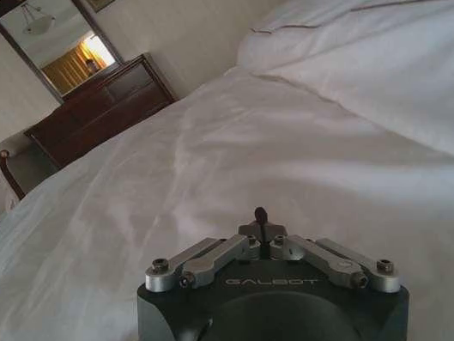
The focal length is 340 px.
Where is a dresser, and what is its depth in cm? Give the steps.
Location: (111, 103)
Opposite edges: (38, 145), (162, 74)
Size in pixels = √((162 − 38)² + (145 − 74)²) = 143 px
Actual size ≈ 119.5 cm
Depth = focal length × actual size ÷ size in pixels = 340 × 119.5 ÷ 143 = 284.1 cm
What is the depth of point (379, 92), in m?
0.379
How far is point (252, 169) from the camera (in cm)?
42.9
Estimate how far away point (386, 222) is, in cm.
25.5
